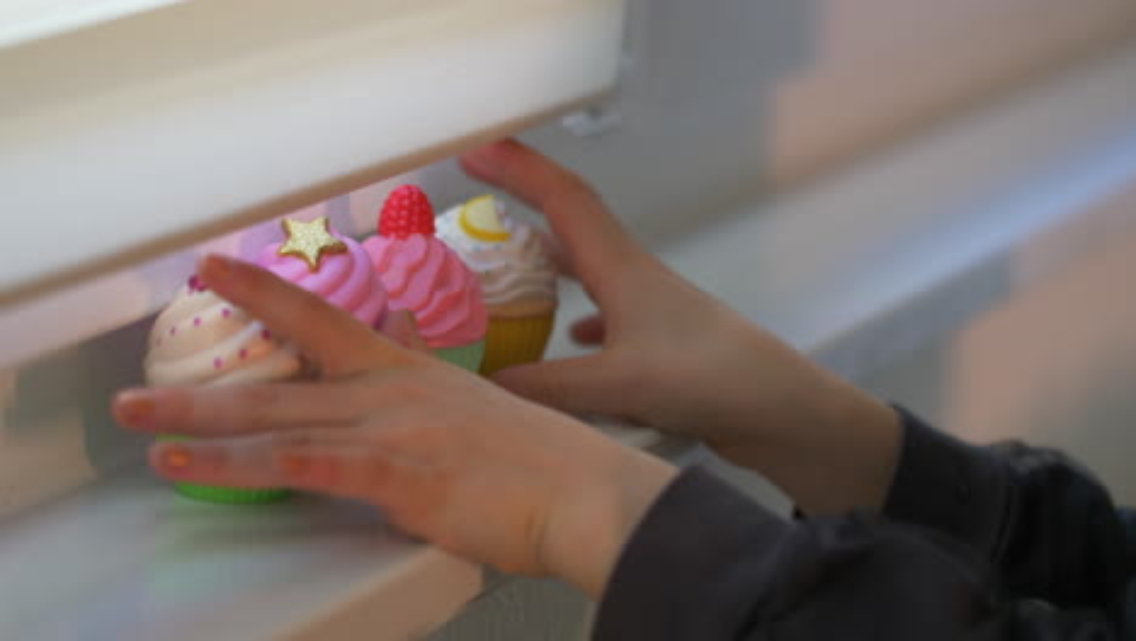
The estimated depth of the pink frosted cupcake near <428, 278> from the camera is 0.703 m.
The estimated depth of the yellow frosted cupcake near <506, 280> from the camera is 0.729 m.
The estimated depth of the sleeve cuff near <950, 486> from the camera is 0.800 m.
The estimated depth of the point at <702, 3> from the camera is 0.849 m.
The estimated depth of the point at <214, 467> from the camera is 0.634 m.
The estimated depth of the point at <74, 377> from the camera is 0.691 m.
